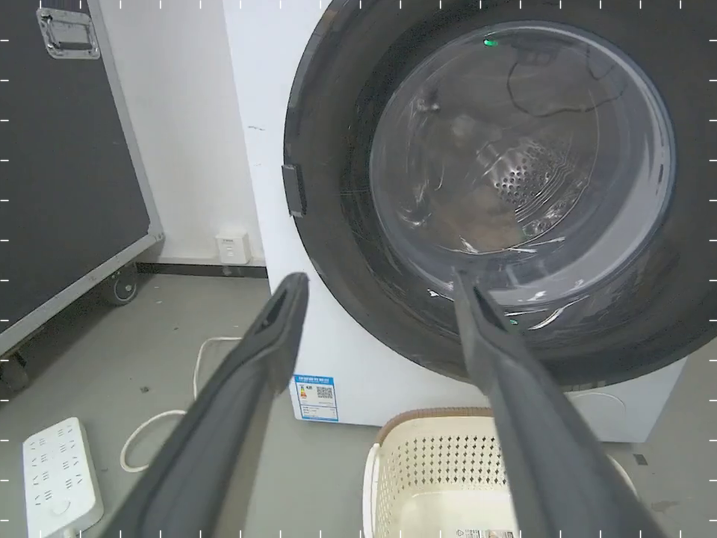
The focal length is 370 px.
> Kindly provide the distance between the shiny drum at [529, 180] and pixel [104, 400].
0.935 meters
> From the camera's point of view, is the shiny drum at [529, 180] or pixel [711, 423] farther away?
pixel [711, 423]
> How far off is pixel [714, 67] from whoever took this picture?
0.290 meters
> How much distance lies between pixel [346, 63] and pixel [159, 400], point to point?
0.770 meters
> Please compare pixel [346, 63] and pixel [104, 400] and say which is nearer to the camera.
pixel [346, 63]
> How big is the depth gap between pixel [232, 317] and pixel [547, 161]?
0.619 meters
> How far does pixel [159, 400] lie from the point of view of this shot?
0.800 meters
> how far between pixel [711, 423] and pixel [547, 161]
0.633 meters
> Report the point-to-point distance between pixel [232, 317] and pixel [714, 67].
1.065 meters
